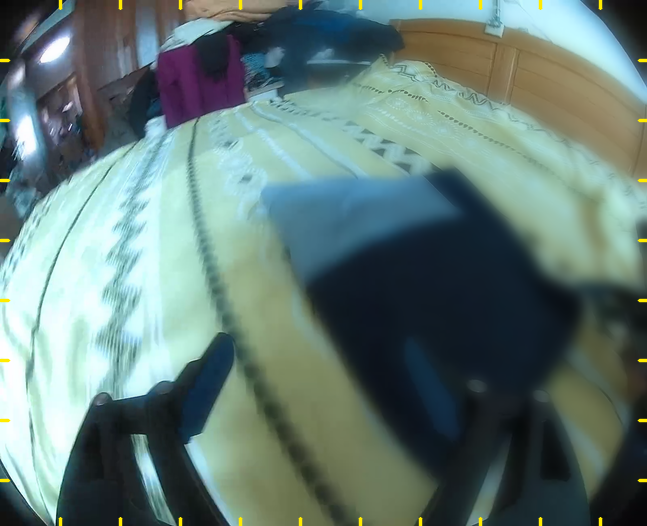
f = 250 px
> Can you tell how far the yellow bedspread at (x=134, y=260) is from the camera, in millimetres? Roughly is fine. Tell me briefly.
The camera is 235 mm from the yellow bedspread at (x=134, y=260).
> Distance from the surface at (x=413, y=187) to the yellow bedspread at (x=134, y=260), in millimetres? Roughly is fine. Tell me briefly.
Somewhere around 344 mm.
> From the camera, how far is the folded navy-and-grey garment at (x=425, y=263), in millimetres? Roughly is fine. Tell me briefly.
194 mm.
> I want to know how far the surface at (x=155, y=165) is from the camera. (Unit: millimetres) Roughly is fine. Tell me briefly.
422 mm, roughly.
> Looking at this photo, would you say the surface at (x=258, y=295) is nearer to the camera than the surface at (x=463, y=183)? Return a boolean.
True
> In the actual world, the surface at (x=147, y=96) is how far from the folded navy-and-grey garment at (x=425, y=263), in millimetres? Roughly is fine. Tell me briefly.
About 1421 mm.
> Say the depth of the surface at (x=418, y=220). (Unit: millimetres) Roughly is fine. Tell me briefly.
228 mm or so.
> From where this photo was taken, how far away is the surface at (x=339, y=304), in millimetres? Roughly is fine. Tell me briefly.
About 186 mm from the camera.
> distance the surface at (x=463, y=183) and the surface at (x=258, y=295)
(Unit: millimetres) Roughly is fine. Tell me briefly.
273 mm
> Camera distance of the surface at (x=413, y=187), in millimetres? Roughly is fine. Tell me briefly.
That's 273 mm.
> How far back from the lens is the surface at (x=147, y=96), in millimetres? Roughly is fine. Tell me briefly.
It's 801 mm away.
